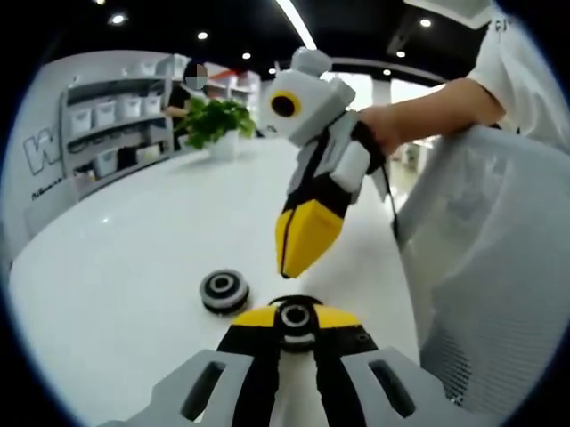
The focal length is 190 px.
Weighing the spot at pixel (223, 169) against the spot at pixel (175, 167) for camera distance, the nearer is the spot at pixel (223, 169).
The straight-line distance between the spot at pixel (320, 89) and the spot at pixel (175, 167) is 820 millimetres.
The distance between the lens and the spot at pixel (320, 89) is 122 millimetres.
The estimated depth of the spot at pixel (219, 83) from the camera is 2632 millimetres.
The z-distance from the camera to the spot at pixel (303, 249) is 112 millimetres.
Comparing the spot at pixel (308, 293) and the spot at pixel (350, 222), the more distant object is the spot at pixel (350, 222).
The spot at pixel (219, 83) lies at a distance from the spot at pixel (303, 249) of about 3793 millimetres.
